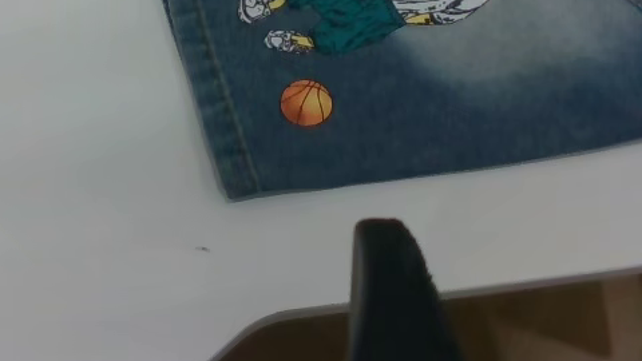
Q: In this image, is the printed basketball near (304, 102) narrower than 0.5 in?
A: nope
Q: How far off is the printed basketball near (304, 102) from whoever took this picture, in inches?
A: 16.8
